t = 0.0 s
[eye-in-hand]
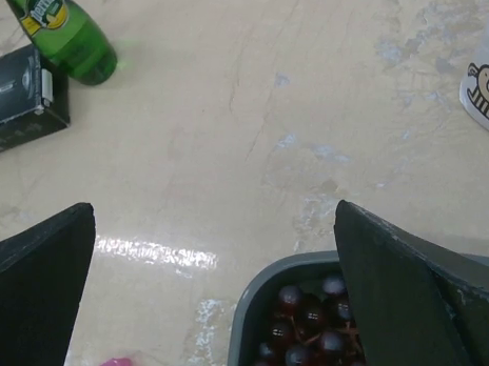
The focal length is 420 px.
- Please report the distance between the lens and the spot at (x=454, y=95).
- Roughly 0.388 m from the viewpoint.
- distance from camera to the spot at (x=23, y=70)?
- It's about 0.458 m away.
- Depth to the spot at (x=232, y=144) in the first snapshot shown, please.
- The depth is 0.425 m.
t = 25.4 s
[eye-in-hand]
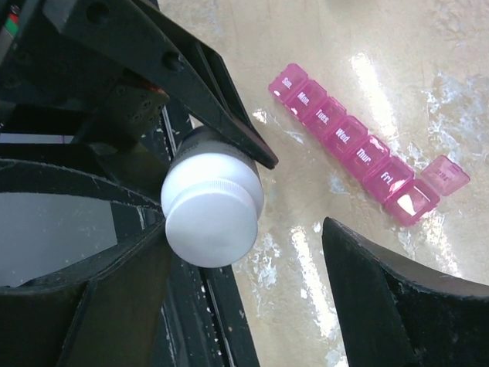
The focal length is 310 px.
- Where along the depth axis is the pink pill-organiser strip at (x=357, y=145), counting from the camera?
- Around 0.285 m.
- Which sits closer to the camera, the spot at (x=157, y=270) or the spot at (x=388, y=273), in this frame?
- The nearer one is the spot at (x=388, y=273).
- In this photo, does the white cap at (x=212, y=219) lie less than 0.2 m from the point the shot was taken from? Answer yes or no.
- yes
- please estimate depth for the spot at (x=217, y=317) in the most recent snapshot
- Looks like 0.355 m.
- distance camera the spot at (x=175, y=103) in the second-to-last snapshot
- 0.457 m.
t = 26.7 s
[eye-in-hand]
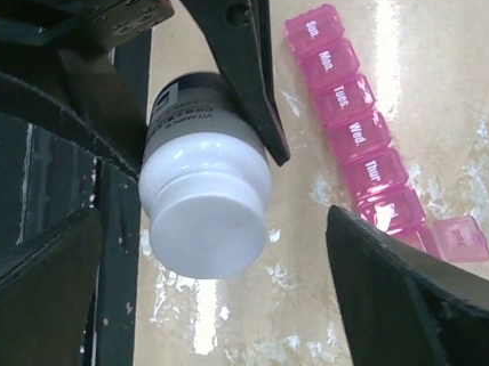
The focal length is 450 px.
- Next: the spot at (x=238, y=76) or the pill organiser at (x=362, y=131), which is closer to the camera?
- The spot at (x=238, y=76) is closer to the camera.
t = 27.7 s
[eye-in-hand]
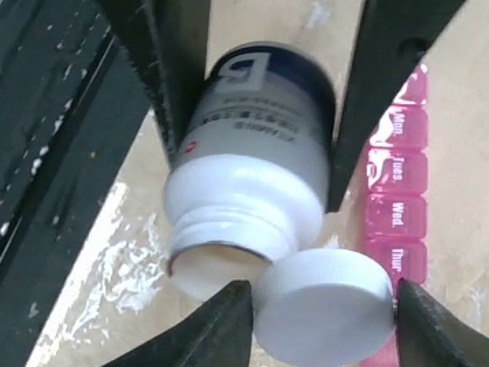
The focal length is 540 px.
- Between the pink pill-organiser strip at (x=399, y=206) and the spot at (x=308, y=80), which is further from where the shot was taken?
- I think the pink pill-organiser strip at (x=399, y=206).
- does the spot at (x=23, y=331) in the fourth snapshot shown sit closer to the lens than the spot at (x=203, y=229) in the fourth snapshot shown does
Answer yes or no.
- no
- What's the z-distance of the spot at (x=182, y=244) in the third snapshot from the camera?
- The depth is 0.151 m.
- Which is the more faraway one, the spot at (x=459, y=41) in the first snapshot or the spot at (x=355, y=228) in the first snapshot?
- The spot at (x=459, y=41) in the first snapshot is further.
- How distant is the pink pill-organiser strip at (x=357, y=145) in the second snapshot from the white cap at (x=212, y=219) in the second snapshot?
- roughly 0.205 m
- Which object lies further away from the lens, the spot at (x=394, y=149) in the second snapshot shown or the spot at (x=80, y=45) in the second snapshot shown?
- The spot at (x=394, y=149) in the second snapshot shown is the more distant one.
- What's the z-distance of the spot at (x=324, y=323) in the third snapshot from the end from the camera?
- 0.298 m.
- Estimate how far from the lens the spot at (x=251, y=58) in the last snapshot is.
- Around 0.192 m.
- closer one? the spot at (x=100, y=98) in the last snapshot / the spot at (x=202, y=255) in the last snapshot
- The spot at (x=202, y=255) in the last snapshot, by the look of it.
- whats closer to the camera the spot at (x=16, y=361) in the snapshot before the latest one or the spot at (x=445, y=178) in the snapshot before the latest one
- Looks like the spot at (x=16, y=361) in the snapshot before the latest one.
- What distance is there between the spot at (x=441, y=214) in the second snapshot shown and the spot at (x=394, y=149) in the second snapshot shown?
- Around 0.074 m, point to point.
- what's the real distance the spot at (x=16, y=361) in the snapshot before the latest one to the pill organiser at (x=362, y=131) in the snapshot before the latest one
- It comes to 0.271 m.
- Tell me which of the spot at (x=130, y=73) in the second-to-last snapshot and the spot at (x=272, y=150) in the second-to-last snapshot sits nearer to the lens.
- The spot at (x=272, y=150) in the second-to-last snapshot, it seems.
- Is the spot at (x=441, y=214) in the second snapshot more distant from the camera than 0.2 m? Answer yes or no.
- yes
